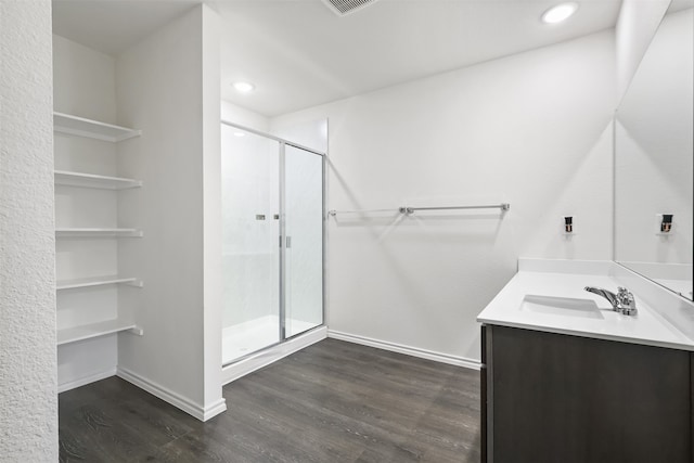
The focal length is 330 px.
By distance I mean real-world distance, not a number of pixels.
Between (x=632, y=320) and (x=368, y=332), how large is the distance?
223 centimetres

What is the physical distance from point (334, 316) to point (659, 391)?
2656 mm

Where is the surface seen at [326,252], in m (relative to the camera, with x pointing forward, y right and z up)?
(3.47, -0.21, -0.21)

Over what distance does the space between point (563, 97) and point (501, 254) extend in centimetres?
118

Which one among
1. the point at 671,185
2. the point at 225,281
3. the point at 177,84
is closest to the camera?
the point at 671,185

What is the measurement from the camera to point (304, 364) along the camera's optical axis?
8.99 feet

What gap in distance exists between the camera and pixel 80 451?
168 centimetres

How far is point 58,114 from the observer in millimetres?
1952

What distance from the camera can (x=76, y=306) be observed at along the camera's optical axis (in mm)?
2348

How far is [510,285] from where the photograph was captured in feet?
6.36

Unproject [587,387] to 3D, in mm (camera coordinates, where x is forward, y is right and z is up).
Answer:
(1113, 803, -522)

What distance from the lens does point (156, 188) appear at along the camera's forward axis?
2.25 metres

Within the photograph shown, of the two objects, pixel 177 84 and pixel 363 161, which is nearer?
pixel 177 84

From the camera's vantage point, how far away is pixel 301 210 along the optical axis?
3.27m

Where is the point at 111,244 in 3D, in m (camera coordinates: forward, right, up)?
(2.54, -1.80, -0.10)

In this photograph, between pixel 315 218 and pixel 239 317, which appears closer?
pixel 239 317

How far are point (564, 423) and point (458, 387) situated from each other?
4.18 feet

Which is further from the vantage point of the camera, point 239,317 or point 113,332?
point 239,317

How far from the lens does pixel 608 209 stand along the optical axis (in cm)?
218

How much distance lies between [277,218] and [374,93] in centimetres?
149

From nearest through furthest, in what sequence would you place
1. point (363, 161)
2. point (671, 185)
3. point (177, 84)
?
point (671, 185) < point (177, 84) < point (363, 161)

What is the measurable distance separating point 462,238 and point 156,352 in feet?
7.90

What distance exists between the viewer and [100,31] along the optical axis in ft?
7.35
